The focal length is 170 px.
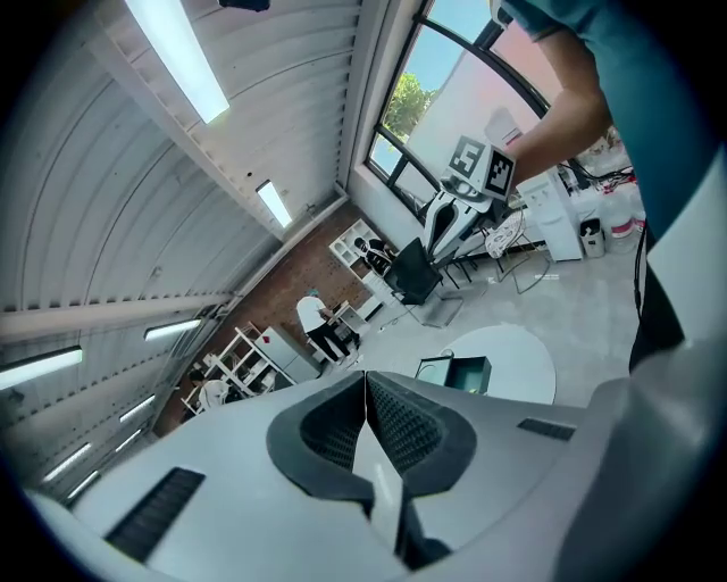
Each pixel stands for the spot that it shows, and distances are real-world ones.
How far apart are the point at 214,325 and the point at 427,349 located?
5.295 meters

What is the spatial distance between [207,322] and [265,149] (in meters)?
4.200

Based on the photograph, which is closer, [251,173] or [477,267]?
[251,173]

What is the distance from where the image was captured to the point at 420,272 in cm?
225.6

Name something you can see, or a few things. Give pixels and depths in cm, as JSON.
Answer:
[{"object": "box", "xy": [454, 372], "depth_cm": 66.2}]

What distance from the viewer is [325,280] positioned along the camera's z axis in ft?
15.244

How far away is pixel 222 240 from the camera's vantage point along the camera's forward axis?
2.470 m

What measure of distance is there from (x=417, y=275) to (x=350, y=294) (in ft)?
9.249

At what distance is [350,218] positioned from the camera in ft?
15.643

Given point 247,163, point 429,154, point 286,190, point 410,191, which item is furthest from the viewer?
point 410,191

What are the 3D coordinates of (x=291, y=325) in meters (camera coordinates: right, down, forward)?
(-2.017, 1.055, 4.464)

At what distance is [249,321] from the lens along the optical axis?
4218mm

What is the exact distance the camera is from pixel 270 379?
143.34 inches

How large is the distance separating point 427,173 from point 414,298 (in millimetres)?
2280

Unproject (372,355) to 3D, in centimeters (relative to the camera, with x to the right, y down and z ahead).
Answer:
(13.7, 126.4, 307.1)

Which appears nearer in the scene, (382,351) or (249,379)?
(382,351)

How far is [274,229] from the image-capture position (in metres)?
3.377

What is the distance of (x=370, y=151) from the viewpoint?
3172 mm
